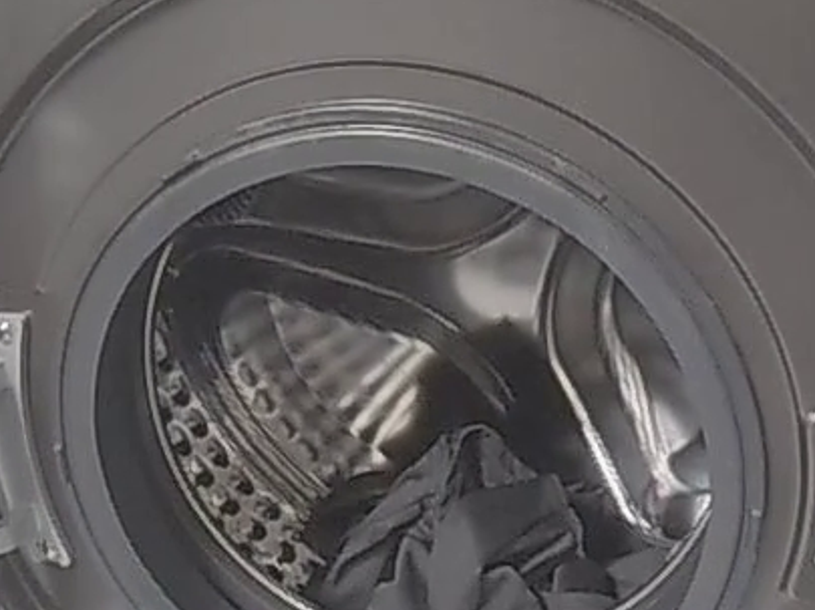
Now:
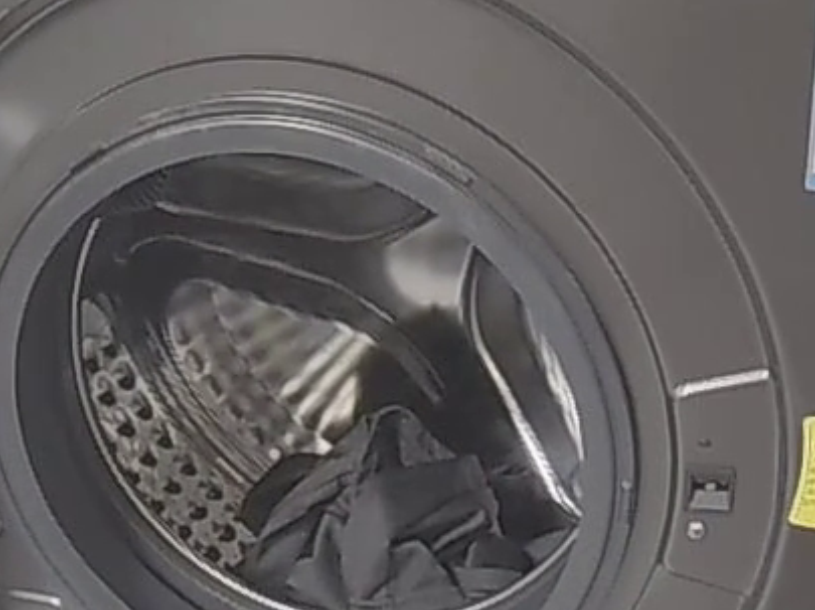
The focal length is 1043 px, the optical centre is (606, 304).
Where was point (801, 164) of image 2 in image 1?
out of view
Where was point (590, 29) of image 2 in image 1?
[736, 38]
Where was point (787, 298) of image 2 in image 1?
out of view
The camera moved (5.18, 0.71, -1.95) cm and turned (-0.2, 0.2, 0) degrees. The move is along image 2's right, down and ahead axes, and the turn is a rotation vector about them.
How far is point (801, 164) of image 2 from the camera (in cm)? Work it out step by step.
Same point in image 1: out of view, so can't triangulate
Estimated depth ≈ 39.9 cm
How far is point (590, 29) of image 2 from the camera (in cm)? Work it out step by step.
Same point in image 1: (736, 38)
Lens distortion: small
With the camera's turn undone = (736, 38) rotated by (0.2, -0.2, 0) degrees = (732, 34)
Shift in x = 732 − 590 = 142 px
Pixels from centre = 732 − 606 = 126 px
Depth = (focal length × move right − pixels from centre × move ahead) / shift = (1043 × 5.18 − 126 × (-1.95)) / 142 = (5402.74 − (-245.7)) / 142 = 5648.44 / 142 = 39.8 cm
